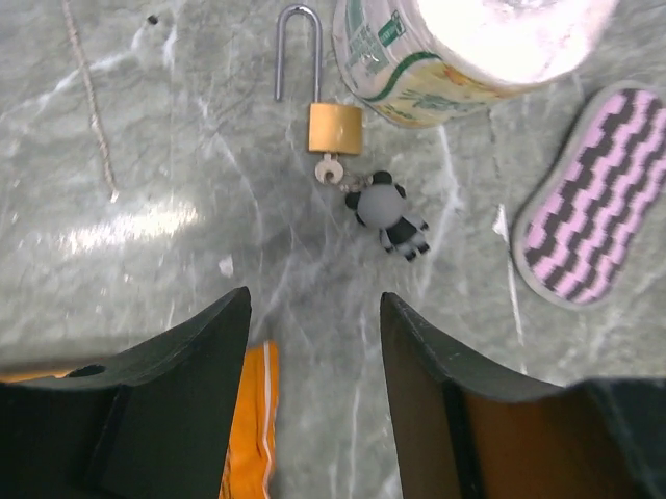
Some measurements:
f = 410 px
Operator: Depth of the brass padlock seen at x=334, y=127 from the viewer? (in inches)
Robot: 8.7 in
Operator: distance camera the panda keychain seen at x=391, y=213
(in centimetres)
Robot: 22.8 cm
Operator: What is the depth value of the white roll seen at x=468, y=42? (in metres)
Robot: 0.148 m
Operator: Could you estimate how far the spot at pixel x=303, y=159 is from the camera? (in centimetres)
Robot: 23.1 cm
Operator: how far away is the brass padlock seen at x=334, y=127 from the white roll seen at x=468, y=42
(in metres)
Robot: 0.089 m
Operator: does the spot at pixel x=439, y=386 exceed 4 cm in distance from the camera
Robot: yes
